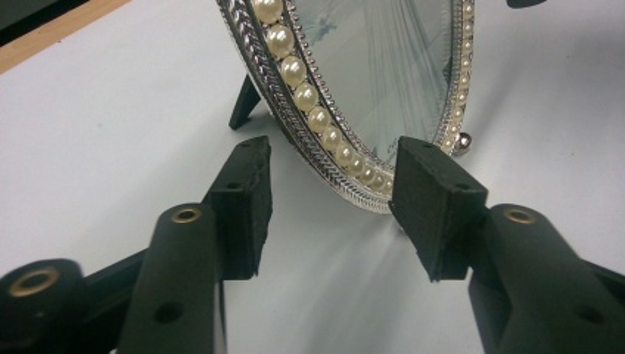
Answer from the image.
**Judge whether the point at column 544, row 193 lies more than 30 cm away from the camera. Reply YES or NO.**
NO

